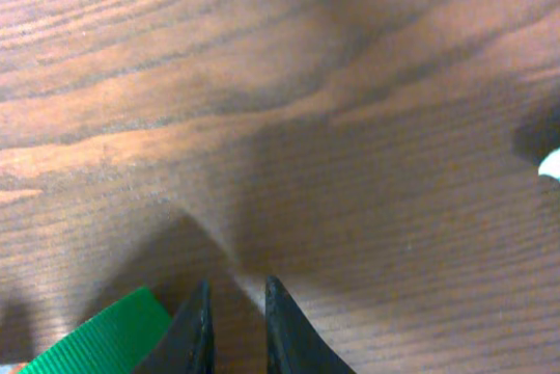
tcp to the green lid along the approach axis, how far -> 0.7 cm
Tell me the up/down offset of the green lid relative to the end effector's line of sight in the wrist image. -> 2.2 cm down
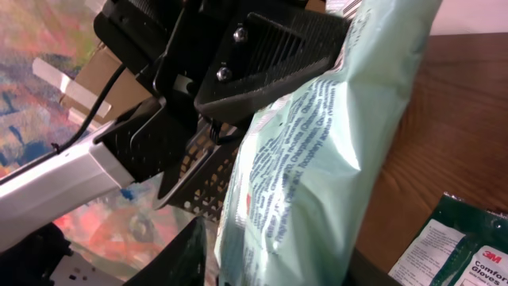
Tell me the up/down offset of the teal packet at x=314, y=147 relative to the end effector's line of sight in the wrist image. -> 4.2 cm up
